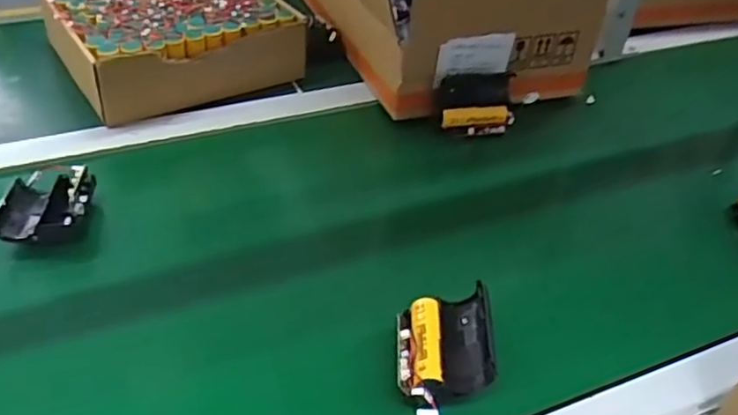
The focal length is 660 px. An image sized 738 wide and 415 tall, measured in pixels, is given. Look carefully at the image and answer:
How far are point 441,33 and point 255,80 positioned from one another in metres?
0.211

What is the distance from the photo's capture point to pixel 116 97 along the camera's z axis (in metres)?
0.646

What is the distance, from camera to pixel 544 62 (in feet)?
2.448

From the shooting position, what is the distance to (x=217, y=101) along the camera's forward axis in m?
0.711

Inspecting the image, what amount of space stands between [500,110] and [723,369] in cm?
33.1

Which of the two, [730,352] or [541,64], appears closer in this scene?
[730,352]

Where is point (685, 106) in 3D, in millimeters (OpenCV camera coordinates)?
(553, -178, 1188)

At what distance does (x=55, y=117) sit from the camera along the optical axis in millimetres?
906

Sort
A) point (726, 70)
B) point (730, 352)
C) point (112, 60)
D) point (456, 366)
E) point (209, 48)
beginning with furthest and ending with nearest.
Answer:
point (726, 70)
point (209, 48)
point (112, 60)
point (730, 352)
point (456, 366)

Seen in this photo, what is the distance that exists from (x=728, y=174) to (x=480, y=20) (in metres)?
0.761

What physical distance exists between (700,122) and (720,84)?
0.235ft

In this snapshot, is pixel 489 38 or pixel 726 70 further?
pixel 726 70

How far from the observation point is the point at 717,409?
0.445m

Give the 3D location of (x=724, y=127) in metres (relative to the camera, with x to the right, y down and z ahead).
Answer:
(0.604, -0.137, 1.160)

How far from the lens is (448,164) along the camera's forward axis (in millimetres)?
739

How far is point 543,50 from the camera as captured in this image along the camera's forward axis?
0.736 meters

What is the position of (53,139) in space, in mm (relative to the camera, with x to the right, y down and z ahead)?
(-311, -67, 636)

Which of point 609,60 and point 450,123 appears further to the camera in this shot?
point 609,60

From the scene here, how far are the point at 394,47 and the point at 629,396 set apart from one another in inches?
15.49

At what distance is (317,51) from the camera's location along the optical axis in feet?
2.664

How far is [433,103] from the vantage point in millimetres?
705

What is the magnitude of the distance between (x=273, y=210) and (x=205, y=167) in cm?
10.3

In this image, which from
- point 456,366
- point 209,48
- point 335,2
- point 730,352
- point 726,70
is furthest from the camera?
point 726,70
